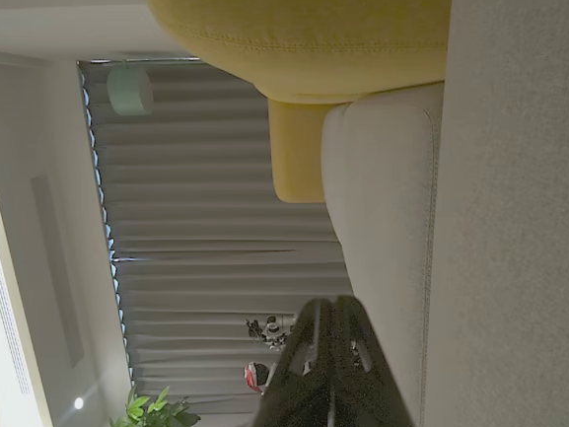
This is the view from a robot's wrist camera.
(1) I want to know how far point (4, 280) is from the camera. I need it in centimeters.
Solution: ~320.4 cm
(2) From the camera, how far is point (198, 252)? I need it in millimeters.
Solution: ~4095 mm
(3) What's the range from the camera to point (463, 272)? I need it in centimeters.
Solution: ~31.9 cm
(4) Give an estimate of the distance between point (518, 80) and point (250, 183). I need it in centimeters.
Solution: ~374.4 cm
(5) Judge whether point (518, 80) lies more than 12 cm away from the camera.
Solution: yes
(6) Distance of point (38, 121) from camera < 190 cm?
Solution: no
